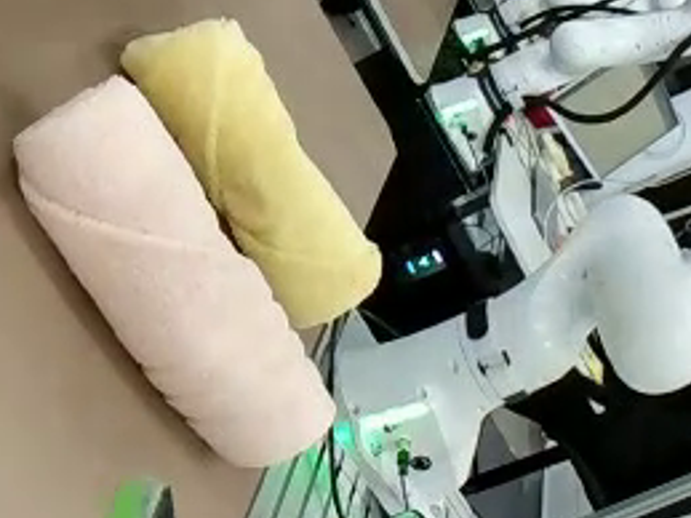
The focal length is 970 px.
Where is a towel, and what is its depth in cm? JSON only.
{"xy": [110, 188], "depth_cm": 43.3}
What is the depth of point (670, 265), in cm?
91.7
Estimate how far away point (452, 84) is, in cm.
216.5
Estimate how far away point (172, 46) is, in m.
0.584
